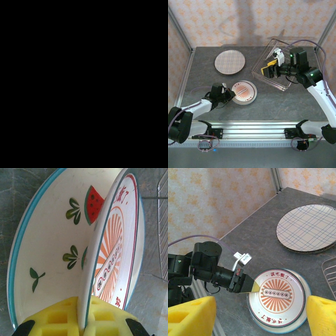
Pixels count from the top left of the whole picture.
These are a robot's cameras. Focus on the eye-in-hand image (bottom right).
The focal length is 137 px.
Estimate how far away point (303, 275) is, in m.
0.470
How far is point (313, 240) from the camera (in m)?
0.506
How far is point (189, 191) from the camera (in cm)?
61.6
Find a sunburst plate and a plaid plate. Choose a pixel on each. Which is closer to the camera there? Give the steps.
Sunburst plate: at (278, 298), depth ≈ 43.7 cm
Plaid plate: at (310, 228), depth ≈ 54.5 cm
Comparison: 43.7 < 54.5
Answer: sunburst plate
